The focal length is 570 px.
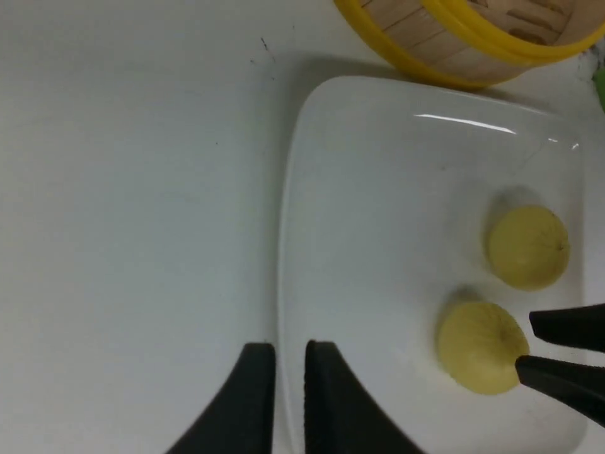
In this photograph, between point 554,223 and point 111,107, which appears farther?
point 554,223

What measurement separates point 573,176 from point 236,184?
0.25m

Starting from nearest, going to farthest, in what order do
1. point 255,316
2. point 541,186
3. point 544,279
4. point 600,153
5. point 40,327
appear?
point 40,327 < point 255,316 < point 544,279 < point 541,186 < point 600,153

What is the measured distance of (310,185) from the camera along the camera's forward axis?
12.52 inches

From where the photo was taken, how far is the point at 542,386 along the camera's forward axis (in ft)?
1.02

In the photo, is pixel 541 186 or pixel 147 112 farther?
pixel 541 186

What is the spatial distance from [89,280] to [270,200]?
10.3cm

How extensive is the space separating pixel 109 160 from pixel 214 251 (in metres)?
0.07

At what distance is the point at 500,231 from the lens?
366mm

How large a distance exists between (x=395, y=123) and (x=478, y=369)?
152 millimetres

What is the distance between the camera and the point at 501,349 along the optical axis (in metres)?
0.34

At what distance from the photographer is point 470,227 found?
378 mm

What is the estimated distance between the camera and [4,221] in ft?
0.79

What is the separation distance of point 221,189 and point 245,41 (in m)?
0.08

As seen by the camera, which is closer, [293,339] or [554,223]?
[293,339]

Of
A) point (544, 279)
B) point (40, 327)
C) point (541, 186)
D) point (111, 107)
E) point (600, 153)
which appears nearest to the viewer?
point (40, 327)

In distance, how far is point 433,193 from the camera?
364 mm

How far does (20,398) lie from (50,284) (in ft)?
0.17

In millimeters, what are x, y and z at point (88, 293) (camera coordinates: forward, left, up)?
(258, 99, -31)

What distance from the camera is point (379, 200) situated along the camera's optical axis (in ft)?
1.12

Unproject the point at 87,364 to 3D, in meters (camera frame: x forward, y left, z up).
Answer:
(0.255, 0.098, -0.063)

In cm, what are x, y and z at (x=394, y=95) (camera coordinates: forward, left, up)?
(33.7, -5.4, 7.7)

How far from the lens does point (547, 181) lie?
1.348 ft
